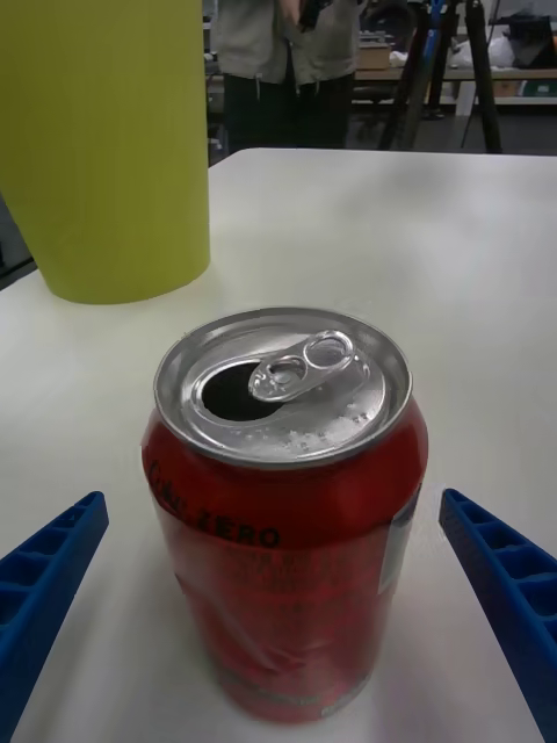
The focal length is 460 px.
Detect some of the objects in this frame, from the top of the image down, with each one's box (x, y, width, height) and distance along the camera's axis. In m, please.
- black tripod: [378, 0, 124, 153]; 1.053 m
- yellow-green bucket: [0, 0, 209, 303]; 0.335 m
- white plastic bag: [450, 36, 64, 32]; 1.976 m
- cardboard box: [357, 42, 33, 28]; 2.308 m
- white plastic bag: [390, 51, 17, 16]; 2.331 m
- red soda can: [143, 308, 284, 414]; 0.087 m

